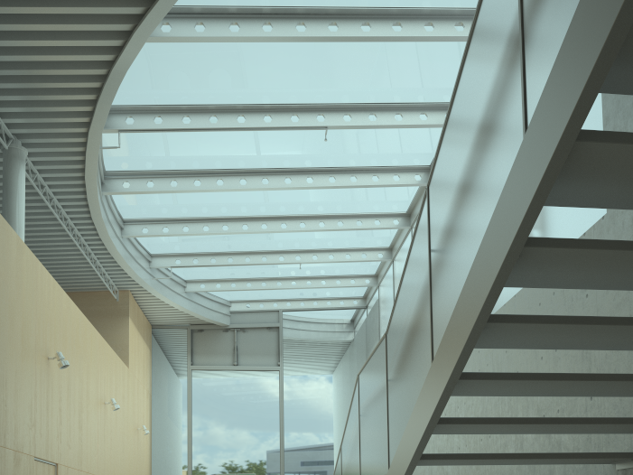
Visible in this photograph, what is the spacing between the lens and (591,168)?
8.76 ft

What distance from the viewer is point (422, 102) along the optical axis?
9.57 meters

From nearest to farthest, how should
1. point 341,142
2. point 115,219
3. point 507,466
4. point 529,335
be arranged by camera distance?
1. point 529,335
2. point 507,466
3. point 341,142
4. point 115,219

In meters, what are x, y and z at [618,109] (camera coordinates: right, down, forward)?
(2.07, -0.85, 5.59)

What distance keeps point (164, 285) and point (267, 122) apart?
5.88 m

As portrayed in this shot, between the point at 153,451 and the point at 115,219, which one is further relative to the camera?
the point at 153,451

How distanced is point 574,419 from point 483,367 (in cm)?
414

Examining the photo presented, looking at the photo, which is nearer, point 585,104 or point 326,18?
point 585,104

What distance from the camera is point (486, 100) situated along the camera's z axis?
3.31 m

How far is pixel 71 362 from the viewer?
31.5 feet

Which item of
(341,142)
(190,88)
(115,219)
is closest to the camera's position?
(190,88)

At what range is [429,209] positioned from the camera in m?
4.27

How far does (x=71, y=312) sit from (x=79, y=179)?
1.57 m

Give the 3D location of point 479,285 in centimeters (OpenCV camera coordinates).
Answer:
(66, 19, 316)

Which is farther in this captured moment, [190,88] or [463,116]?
[190,88]

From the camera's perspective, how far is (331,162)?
35.8ft

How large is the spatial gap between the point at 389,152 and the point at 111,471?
627 centimetres

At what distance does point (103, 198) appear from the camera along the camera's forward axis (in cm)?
1095

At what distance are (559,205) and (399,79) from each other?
6.30m

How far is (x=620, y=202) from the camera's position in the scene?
2.92m

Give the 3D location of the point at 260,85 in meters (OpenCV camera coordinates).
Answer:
(-0.57, -1.52, 9.01)

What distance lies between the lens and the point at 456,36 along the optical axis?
797 cm

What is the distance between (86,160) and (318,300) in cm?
911
